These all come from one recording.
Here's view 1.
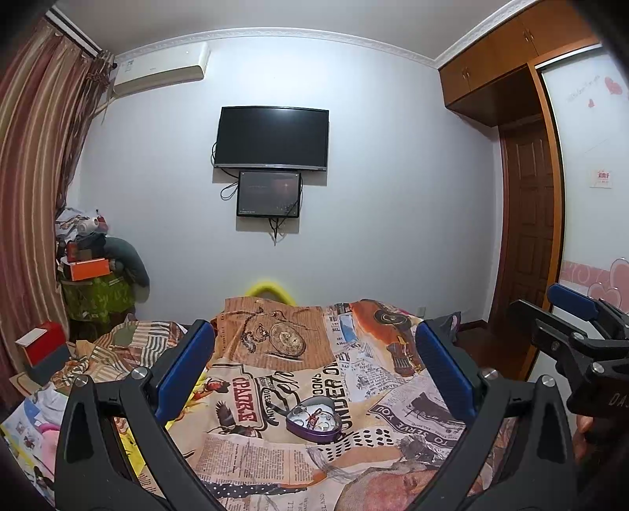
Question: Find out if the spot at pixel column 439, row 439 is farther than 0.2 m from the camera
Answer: yes

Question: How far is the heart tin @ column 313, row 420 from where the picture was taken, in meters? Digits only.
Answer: 0.37

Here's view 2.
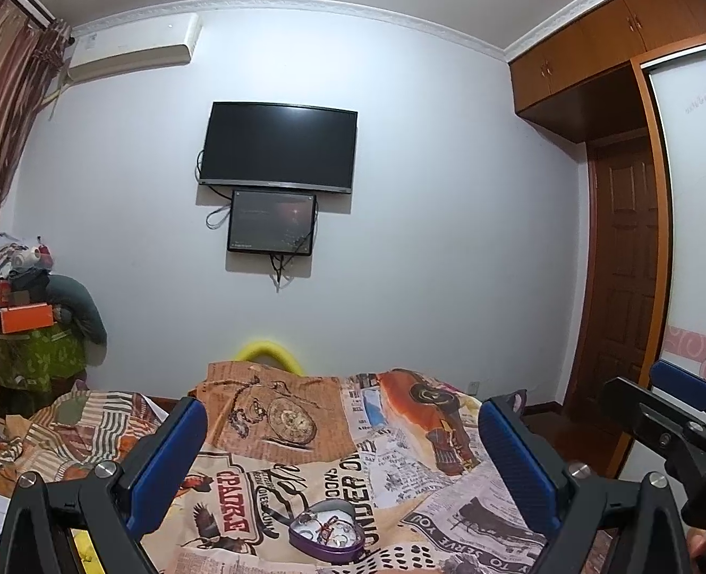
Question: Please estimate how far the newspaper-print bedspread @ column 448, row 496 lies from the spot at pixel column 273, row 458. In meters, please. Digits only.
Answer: 0.37

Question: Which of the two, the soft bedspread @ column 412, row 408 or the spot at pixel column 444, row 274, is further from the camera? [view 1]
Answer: spot at pixel column 444, row 274

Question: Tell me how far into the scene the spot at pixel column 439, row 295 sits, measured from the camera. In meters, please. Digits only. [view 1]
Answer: 1.84

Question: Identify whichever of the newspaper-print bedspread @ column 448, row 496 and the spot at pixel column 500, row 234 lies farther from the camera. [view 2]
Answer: spot at pixel column 500, row 234

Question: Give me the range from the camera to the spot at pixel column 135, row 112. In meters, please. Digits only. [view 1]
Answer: 1.26

